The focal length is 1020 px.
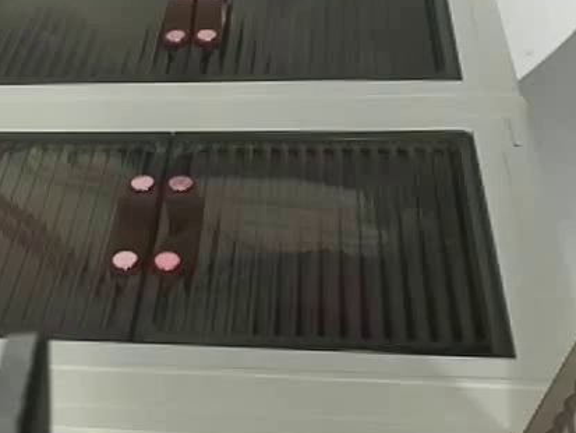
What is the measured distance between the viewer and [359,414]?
0.507 m

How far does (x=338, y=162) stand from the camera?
67.3 centimetres

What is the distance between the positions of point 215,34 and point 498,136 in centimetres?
24.9

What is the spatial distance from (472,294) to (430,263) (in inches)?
1.27

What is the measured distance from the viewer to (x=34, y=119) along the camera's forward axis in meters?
0.721

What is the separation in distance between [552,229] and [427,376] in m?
0.130

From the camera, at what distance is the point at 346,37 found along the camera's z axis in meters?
0.804

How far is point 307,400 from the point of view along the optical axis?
0.514m

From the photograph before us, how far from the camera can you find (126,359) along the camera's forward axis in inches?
20.95

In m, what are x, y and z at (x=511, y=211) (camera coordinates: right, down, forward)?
(0.126, -0.002, 0.617)

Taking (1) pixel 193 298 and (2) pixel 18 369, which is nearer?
(2) pixel 18 369

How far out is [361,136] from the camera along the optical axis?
2.274ft

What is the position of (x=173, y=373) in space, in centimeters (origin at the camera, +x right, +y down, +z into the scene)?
(-5.9, 8.2, 52.6)

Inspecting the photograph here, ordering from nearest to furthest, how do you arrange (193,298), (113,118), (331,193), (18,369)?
(18,369)
(193,298)
(331,193)
(113,118)

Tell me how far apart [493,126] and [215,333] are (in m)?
0.248

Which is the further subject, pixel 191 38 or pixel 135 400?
pixel 191 38

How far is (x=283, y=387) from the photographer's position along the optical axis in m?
0.520

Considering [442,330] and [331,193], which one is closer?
[442,330]

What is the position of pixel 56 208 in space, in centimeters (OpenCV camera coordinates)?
(-14.8, -0.5, 64.1)

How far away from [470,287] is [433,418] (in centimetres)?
9.6

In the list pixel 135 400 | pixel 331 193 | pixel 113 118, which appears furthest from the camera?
pixel 113 118

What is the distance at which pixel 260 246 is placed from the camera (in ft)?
1.998

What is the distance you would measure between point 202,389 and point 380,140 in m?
0.242
